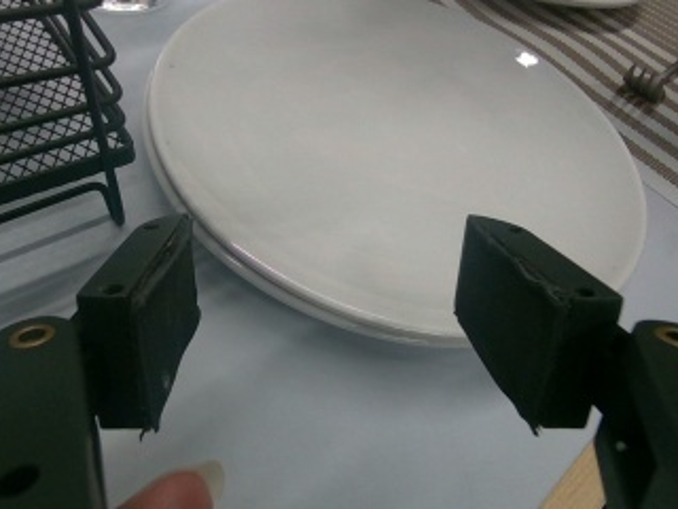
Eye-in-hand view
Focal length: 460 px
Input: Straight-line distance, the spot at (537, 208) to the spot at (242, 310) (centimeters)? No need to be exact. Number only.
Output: 13
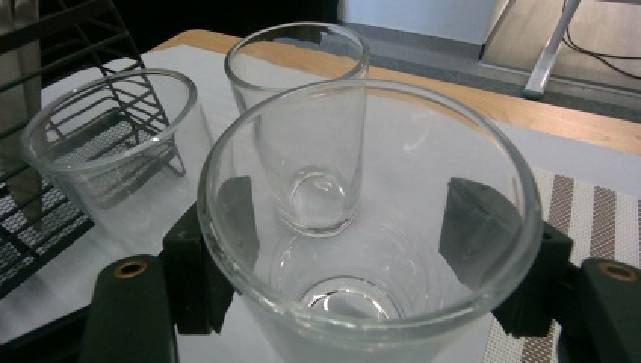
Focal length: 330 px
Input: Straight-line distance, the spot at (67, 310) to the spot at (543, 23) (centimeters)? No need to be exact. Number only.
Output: 222
